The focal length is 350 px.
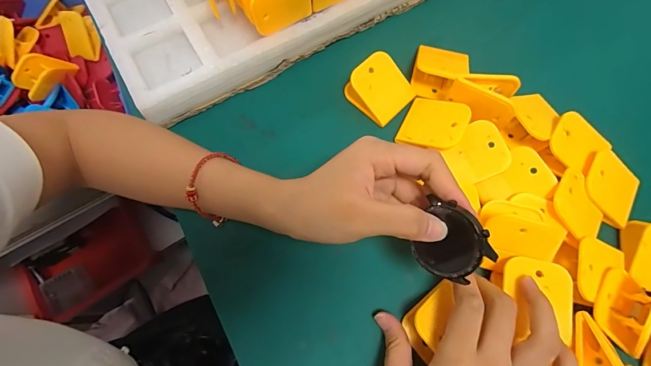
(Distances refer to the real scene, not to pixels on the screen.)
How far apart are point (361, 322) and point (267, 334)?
7.6cm

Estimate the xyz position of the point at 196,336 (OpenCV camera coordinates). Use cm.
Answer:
(-14.1, 16.8, 38.6)

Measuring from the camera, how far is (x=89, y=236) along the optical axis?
658mm

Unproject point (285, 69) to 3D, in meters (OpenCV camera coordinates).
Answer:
(-0.040, -0.113, 0.349)

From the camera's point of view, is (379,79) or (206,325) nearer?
(379,79)

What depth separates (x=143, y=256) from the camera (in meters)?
0.622

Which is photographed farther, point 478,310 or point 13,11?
point 13,11

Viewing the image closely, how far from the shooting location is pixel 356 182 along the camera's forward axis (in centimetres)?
20.9

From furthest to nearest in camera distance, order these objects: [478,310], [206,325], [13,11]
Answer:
[13,11] > [206,325] > [478,310]

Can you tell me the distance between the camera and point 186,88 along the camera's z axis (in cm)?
30.5

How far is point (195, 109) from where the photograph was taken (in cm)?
32.8

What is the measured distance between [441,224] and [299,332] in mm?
150

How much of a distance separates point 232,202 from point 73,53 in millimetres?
354

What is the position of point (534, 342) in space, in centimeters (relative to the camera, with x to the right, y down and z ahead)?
(12.6, 9.6, 21.2)

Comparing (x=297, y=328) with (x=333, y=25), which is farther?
(x=333, y=25)

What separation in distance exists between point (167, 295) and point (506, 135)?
45.6cm

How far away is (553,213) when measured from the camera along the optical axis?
0.870 feet

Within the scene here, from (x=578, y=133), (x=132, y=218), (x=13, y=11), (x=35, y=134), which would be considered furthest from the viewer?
(x=132, y=218)

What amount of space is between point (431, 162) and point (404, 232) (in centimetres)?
4.6

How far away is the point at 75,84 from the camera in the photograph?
417mm

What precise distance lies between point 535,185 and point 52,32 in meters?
0.578

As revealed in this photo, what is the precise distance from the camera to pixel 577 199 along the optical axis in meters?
0.271

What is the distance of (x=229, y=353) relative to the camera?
382 millimetres
